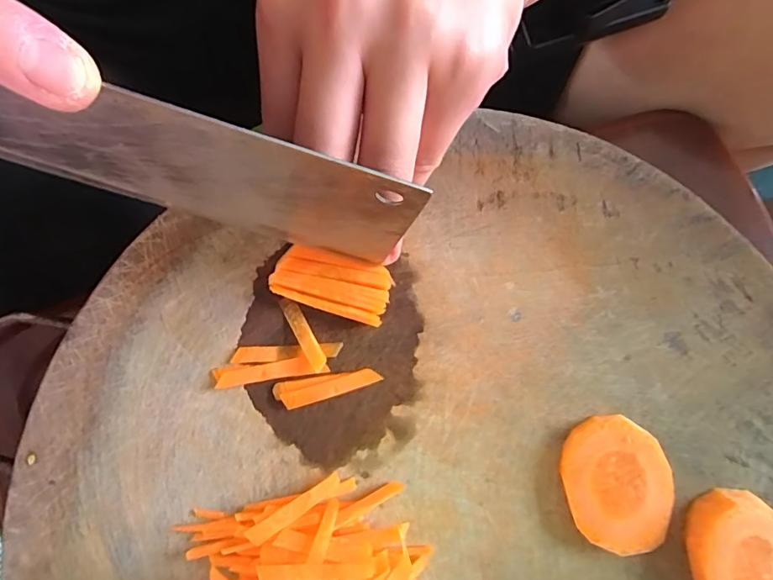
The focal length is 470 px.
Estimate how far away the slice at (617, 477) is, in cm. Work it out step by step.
Opposite edges: (617, 414), (617, 555)
Physical span ≈ 5.5 cm
Apparent span = 555 - 414 = 141 px
Distance from the camera = focal length · physical span / apparent span = 470 · 5.5 / 141 = 18.3 cm
